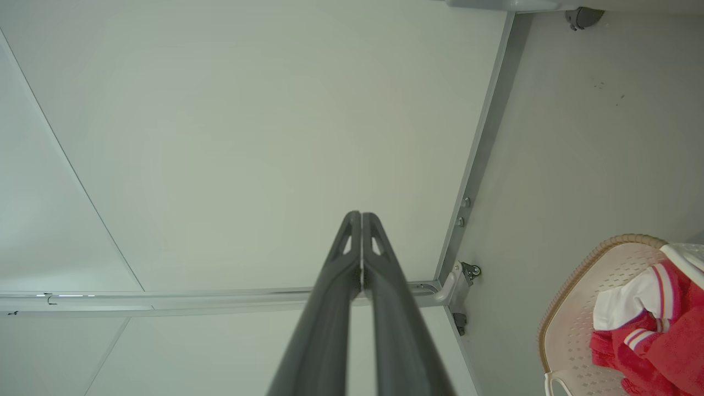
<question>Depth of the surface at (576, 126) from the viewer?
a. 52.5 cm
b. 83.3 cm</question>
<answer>a</answer>
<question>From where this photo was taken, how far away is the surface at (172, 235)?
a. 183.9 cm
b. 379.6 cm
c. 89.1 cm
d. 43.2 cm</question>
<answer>c</answer>
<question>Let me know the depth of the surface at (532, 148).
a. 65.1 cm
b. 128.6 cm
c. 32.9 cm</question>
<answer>a</answer>
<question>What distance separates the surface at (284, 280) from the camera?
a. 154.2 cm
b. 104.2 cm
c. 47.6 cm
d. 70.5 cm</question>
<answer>b</answer>
